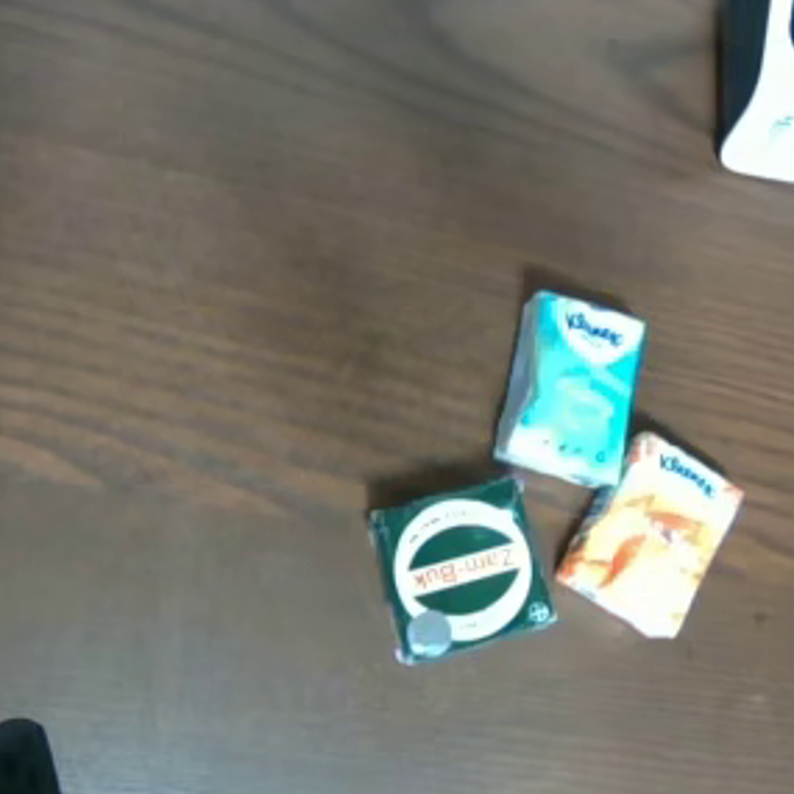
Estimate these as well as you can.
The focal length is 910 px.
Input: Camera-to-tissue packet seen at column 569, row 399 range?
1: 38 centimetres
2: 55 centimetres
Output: 1
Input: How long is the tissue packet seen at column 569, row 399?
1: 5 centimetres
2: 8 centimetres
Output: 2
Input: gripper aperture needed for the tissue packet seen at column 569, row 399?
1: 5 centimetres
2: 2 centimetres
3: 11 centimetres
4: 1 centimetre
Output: 1
